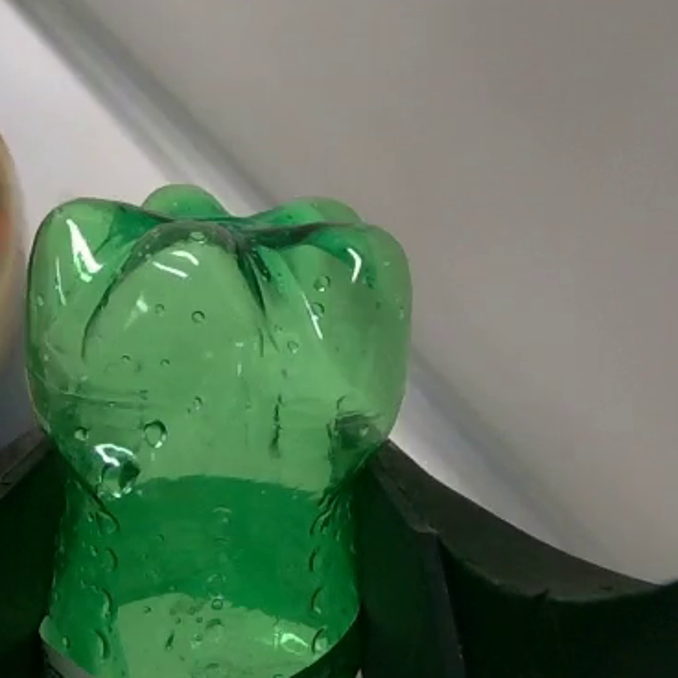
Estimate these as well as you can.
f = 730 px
- jaw tip to the green bottle @ x=222, y=454 distance: 43 millimeters
